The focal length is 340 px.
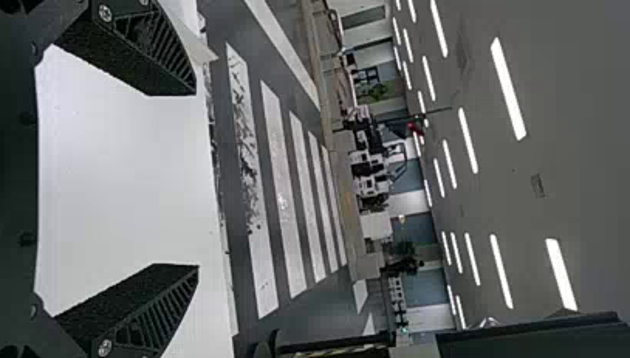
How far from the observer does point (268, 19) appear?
4.41 m

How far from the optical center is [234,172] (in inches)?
99.83

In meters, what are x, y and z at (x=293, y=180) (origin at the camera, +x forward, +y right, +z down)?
(4.003, -0.255, 0.018)

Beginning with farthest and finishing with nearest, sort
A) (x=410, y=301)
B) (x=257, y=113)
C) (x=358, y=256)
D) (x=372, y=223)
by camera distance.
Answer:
(x=410, y=301)
(x=372, y=223)
(x=358, y=256)
(x=257, y=113)

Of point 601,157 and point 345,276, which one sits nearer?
point 601,157

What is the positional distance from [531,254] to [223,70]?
4.35m

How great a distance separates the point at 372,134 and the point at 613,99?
801.6cm

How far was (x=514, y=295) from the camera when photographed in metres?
5.34

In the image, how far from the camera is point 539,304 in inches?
172.30

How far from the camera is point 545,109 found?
10.655 feet

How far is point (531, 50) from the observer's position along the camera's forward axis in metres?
3.28

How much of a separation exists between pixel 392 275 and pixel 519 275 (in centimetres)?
1011.0

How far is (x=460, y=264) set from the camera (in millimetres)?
9772

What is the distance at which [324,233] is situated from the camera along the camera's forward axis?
16.278ft

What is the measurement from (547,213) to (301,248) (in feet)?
9.04

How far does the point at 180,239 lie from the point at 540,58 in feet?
12.27

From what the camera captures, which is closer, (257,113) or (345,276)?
(257,113)

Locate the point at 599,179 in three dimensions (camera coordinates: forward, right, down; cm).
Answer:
(261.3, 226.0, 0.0)

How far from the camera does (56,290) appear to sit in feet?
1.17

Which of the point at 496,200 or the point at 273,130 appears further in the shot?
the point at 496,200

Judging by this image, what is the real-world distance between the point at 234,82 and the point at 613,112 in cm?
286.0

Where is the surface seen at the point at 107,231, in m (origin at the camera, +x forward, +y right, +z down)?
(0.432, -0.266, 0.068)

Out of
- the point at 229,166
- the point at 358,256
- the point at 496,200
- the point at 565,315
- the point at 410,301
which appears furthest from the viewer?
the point at 410,301
